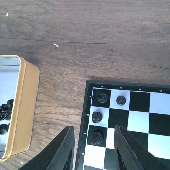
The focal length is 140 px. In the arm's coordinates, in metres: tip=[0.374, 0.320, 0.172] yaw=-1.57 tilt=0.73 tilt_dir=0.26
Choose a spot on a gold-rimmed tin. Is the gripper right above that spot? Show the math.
Gold-rimmed tin: pixel (27, 102)
Spot straight below the gripper: (112, 127)
Error right in the picture ~ -0.156 m
Error up in the picture ~ 0.042 m
Picture right, in the arm's axes = (cos(yaw), sin(yaw)) = (cos(-1.57), sin(-1.57)) = (0.001, -1.000)
Picture up, in the arm's axes = (-sin(yaw), cos(yaw)) = (1.000, 0.001)
Move = error right * picture right + error up * picture up = -0.156 * (0.001, -1.000) + 0.042 * (1.000, 0.001) = (0.042, 0.156) m
New position = tip + move = (0.374, 0.320) + (0.042, 0.156) = (0.416, 0.476) m
Distance to move = sqrt(0.042**2 + 0.156**2) = 0.162 m
Lined up (within 0.02 m)? 0.162 >= 0.02, so no
